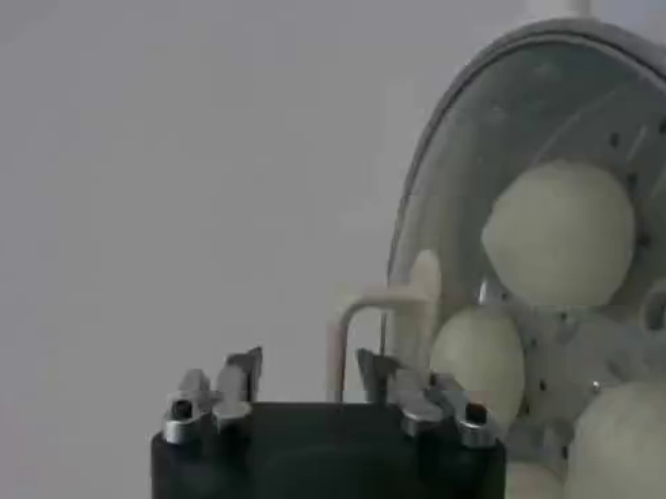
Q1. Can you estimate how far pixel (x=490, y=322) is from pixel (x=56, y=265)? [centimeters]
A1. 43.3 centimeters

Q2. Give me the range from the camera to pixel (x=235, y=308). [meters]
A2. 0.495 meters

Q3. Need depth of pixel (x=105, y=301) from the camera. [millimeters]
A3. 479 millimeters

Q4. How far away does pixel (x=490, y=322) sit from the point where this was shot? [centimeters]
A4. 30.7 centimeters

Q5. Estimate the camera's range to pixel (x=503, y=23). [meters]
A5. 0.478 meters

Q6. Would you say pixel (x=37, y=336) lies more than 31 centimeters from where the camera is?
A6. yes

